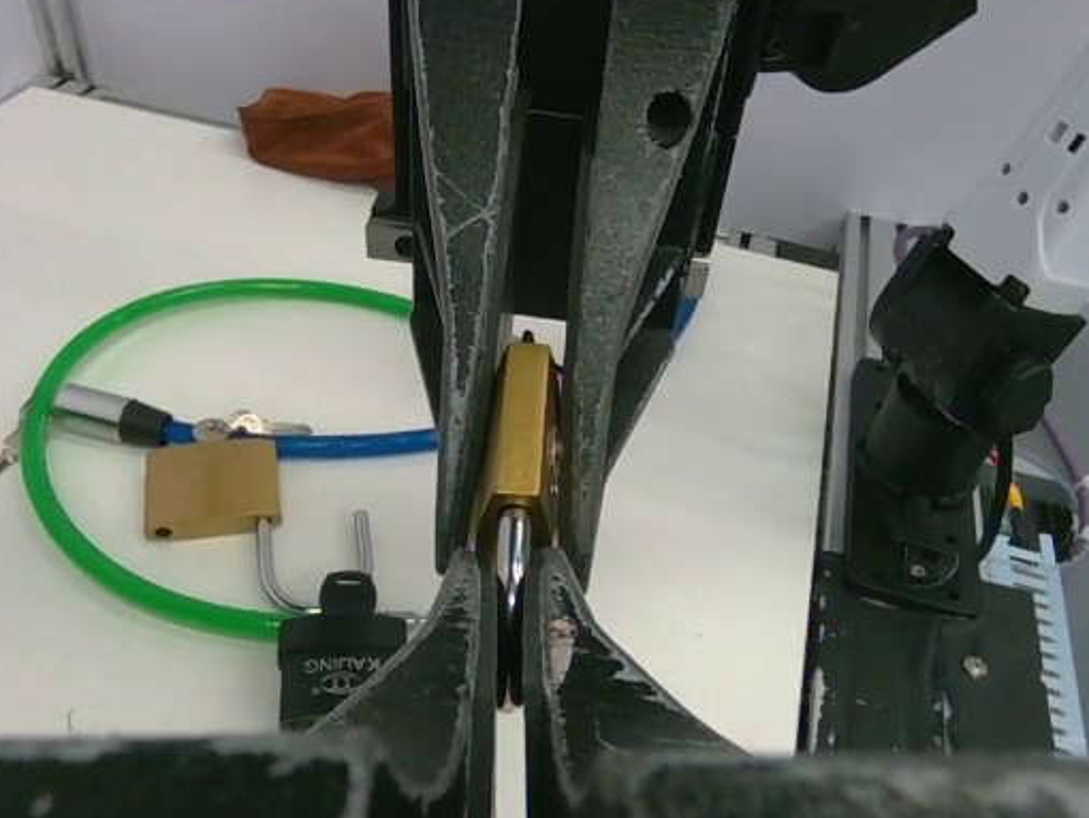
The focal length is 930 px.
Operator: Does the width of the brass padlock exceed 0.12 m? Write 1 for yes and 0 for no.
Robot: 0
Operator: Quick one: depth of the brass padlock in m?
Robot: ~0.477 m
